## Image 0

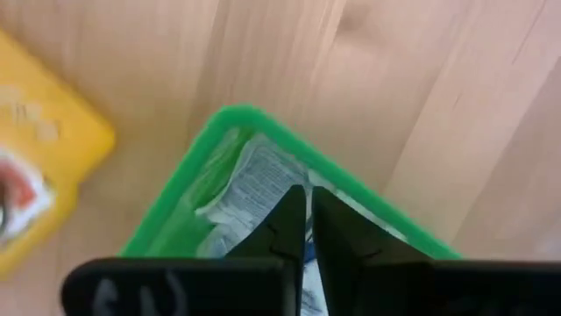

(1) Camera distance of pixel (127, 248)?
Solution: approximately 5.1in
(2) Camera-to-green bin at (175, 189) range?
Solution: approximately 4.9in
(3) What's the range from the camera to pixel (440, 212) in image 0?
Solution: approximately 5.5in
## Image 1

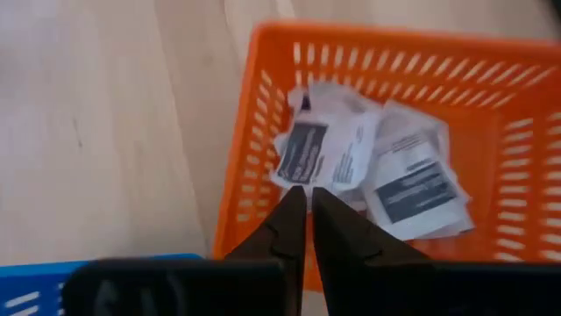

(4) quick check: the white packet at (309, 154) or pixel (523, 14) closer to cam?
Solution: the white packet at (309, 154)
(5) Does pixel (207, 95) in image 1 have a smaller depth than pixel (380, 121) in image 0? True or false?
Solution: false
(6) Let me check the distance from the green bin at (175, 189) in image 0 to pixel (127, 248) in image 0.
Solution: approximately 1.4in
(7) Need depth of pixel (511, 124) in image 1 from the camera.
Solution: approximately 6.4in
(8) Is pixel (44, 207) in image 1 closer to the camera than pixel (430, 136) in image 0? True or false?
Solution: false
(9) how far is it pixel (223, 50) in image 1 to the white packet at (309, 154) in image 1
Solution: approximately 4.3in
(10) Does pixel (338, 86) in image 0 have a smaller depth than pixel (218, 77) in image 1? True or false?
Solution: true
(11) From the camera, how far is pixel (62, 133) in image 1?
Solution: approximately 8.2in
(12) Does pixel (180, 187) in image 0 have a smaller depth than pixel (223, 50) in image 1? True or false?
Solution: true
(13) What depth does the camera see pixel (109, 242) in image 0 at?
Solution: approximately 5.0in
